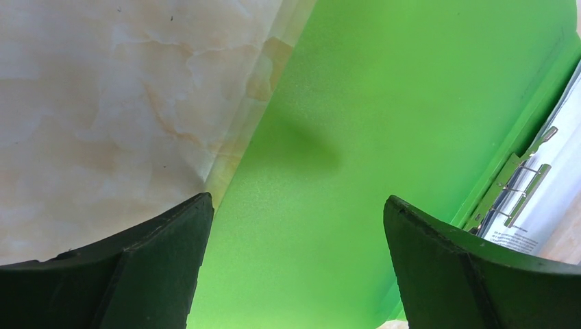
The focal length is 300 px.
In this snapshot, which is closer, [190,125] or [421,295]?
[421,295]

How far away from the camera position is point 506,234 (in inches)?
13.89

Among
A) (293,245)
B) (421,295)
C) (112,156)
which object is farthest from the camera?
(293,245)

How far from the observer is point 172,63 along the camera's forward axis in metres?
0.122

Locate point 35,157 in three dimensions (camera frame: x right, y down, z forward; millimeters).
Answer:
(-101, -3, 114)

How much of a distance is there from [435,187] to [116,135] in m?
0.232

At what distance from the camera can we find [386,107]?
187 mm

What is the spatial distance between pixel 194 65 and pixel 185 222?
0.216 ft

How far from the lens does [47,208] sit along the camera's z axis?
123 mm

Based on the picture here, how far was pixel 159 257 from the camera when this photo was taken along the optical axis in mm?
94

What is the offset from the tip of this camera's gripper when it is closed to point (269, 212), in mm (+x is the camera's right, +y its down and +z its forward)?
(-16, 9, 29)

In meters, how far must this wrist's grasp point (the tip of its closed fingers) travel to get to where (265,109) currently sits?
0.050

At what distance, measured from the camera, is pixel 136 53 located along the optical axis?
115mm

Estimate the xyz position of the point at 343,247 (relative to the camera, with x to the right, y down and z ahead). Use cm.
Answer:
(3.7, 6.3, 22.6)

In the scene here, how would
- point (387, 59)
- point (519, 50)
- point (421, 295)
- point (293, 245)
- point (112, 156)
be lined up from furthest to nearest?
1. point (519, 50)
2. point (293, 245)
3. point (387, 59)
4. point (112, 156)
5. point (421, 295)

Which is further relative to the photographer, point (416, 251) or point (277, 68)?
point (277, 68)

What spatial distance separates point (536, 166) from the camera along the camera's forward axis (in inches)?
11.47

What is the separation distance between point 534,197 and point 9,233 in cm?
47.0

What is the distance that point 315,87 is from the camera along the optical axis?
15.7 centimetres

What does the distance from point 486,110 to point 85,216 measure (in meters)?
0.278

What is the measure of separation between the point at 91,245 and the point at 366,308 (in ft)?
0.863

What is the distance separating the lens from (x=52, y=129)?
0.370 ft

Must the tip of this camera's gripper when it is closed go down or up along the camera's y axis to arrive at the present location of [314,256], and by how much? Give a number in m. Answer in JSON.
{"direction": "down", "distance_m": 0.047}

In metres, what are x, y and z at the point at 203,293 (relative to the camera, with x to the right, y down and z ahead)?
(-0.057, 0.080, 0.182)

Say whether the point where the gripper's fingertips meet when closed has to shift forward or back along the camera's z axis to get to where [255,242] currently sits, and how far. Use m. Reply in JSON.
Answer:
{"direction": "forward", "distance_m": 0.034}

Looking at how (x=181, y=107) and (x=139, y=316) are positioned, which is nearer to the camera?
(x=139, y=316)
